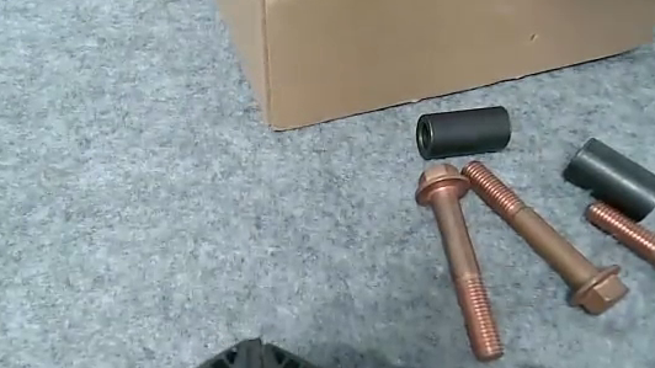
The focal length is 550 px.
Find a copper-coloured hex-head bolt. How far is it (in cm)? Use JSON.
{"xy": [597, 288], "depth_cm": 18.8}
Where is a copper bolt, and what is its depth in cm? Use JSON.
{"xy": [638, 239], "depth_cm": 20.8}
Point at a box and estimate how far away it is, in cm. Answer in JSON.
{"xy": [335, 40], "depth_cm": 20.8}
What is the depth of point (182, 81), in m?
0.26
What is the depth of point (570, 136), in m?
0.24
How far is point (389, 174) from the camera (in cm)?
23.2
